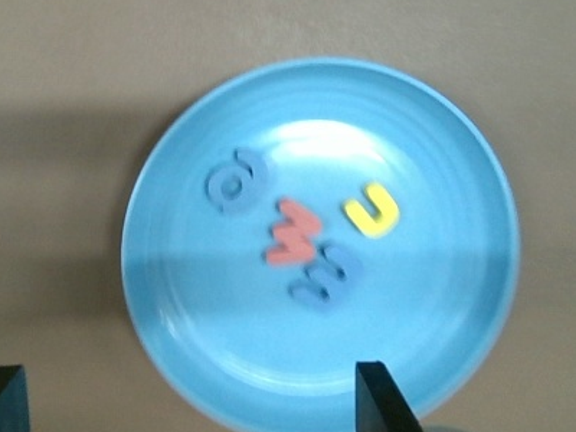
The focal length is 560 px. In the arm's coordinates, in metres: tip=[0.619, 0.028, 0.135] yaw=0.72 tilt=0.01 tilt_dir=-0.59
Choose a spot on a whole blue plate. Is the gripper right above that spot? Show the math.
Whole blue plate: at (196, 294)
Spot straight below the gripper: (205, 252)
Error right in the picture ≈ -0.005 m
Error up in the picture ≈ -0.022 m
Picture right, in the arm's axes = (cos(yaw), sin(yaw)) = (cos(0.72), sin(0.72)) = (0.752, 0.659)
Picture up, in the arm's axes = (-sin(yaw), cos(yaw)) = (-0.659, 0.752)
Move = error right × picture right + error up × picture up = -0.005 × (0.752, 0.659) + (-0.022) × (-0.659, 0.752) = (0.011, -0.020) m
Target = tip + move = (0.619, 0.028) + (0.011, -0.020) = (0.630, 0.008) m
Length of the move = √(0.011² + (-0.020)²) = 0.023 m
Lined up (within 0.02 m)? 0.023 ≥ 0.02, so no
